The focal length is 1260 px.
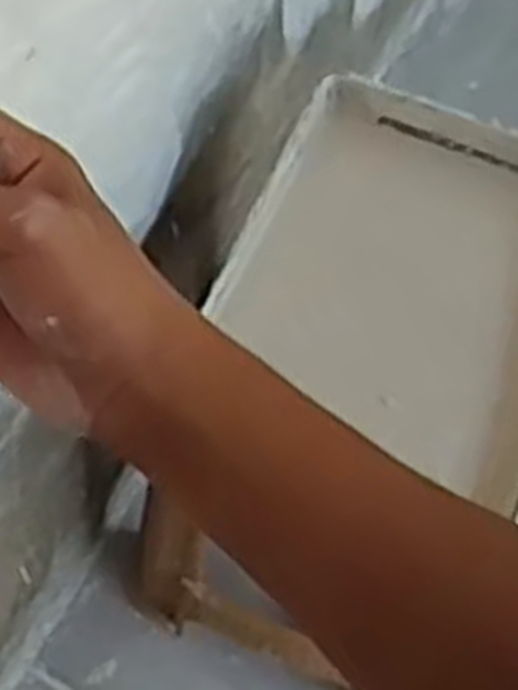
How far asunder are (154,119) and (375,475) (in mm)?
581

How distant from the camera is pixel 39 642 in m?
1.365

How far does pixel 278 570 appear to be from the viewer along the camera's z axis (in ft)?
1.388

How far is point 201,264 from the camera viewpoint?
124.9 centimetres

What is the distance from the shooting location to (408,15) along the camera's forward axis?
162.1 centimetres

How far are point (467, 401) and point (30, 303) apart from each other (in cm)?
63.5

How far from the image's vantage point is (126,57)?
2.806 ft

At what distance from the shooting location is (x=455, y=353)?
995 mm

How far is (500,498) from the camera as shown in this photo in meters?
0.944

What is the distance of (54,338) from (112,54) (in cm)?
48.3

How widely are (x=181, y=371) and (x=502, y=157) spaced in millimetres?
695

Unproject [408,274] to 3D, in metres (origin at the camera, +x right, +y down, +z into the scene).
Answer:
(0.119, -0.057, 1.021)

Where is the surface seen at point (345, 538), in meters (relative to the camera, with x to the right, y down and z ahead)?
(0.027, 0.062, 0.420)

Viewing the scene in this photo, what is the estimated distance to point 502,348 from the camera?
0.998 metres

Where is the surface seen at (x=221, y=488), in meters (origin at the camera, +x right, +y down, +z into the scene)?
(-0.013, 0.046, 0.417)

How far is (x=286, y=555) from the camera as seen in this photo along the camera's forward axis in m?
0.421
